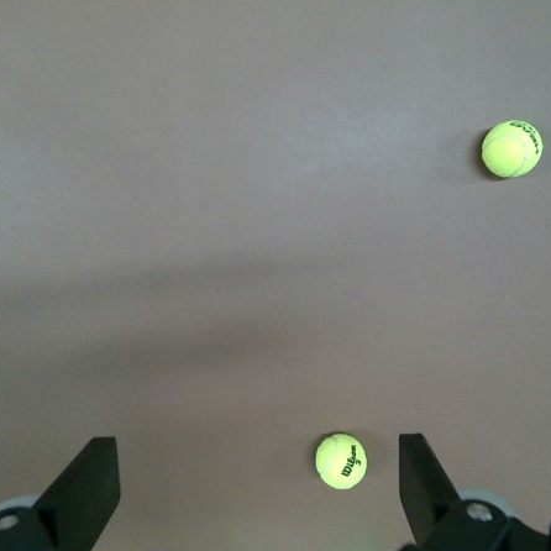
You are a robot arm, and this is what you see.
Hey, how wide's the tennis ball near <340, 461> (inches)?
My estimate is 2.7 inches.
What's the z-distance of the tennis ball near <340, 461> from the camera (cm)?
Its depth is about 61.0 centimeters.
